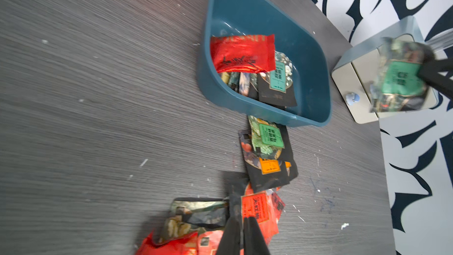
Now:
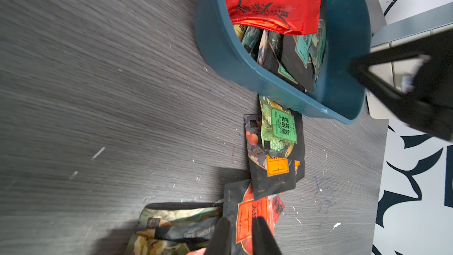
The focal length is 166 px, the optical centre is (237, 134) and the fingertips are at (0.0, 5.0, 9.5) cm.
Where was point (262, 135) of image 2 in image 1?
[253, 143]
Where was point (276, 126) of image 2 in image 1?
[264, 136]
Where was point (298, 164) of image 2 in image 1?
[289, 166]
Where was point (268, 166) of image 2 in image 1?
[262, 166]
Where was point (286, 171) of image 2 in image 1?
[278, 170]
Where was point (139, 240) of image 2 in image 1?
[171, 222]
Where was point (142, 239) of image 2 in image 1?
[173, 222]
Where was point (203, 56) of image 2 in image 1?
[204, 95]
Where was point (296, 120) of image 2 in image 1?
[282, 131]
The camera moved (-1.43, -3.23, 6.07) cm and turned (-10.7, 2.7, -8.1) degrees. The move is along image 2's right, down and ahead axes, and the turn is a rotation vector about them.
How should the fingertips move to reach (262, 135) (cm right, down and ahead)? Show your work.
In image 1: (253, 143)
Lens distortion: small, but non-square pixels can throw off triangulation
Depth by eye ~ 19.0 cm
Right of the camera = (x - centre x) * depth / focal length = (262 - 237) * 19.0 / 166 = 2.9 cm
Down from the camera = (y - centre y) * depth / focal length = (135 - 134) * 19.0 / 166 = 0.1 cm
Offset = (right, down, depth) - fingertips = (2.9, 0.1, 19.0) - (0.0, 5.0, 9.5) = (2.9, -4.9, 9.5) cm
Between the fingers? no
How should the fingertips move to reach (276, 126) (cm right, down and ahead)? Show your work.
In image 1: (264, 136)
Lens distortion: small
Corrected for the turn = (264, 136) rotated by (10.7, -2.7, 8.1) degrees = (258, 108)
Shift in x = 258 - 276 = -18 px
Pixels from centre = 258 - 237 = 21 px
Depth = (focal length * move right - pixels from centre * move ahead) / shift = (166 * (-1.43) - 21 * 6.07) / (-18) = (-237.38 - 127.47) / (-18) = -364.85 / (-18) = 20.3 cm
Right of the camera = (x - centre x) * depth / focal length = (276 - 237) * 20.3 / 166 = 4.8 cm
Down from the camera = (y - centre y) * depth / focal length = (126 - 134) * 20.3 / 166 = -1.0 cm
Offset = (right, down, depth) - fingertips = (4.8, -1.0, 20.3) - (0.0, 5.0, 9.5) = (4.8, -6.0, 10.8) cm
Between the fingers? no
